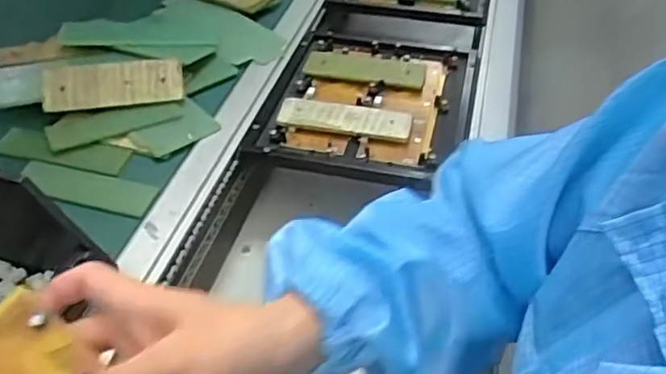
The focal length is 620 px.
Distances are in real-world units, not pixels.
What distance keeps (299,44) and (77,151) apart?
307 mm

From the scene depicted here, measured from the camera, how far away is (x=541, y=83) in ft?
4.045

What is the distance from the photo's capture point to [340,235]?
0.368 metres

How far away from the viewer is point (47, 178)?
1.988 ft

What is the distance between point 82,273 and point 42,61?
48.3 centimetres

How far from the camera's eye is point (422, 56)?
2.517ft

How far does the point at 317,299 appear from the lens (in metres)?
0.331

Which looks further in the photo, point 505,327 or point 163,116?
point 163,116

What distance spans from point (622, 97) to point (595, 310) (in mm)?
111

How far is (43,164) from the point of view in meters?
0.623

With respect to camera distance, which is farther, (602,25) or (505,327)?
(602,25)

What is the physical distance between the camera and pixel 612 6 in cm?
120.6

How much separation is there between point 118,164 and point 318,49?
29.1 centimetres

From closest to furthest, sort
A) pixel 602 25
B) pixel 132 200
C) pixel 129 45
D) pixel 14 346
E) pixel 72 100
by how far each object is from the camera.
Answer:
pixel 14 346 < pixel 132 200 < pixel 72 100 < pixel 129 45 < pixel 602 25

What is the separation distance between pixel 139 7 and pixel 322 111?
37.9 cm

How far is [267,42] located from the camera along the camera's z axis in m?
0.790

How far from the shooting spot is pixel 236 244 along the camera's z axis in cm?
71.4

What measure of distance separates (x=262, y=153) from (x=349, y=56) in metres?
0.203

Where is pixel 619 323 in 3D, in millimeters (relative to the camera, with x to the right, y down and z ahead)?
(129, 62, 280)

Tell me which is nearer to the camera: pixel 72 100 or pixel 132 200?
pixel 132 200

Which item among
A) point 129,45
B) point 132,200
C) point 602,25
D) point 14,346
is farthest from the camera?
point 602,25

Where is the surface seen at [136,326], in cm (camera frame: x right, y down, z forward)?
(-10.0, 7.1, 31.8)

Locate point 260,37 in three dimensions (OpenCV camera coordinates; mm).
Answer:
(-93, -193, 804)
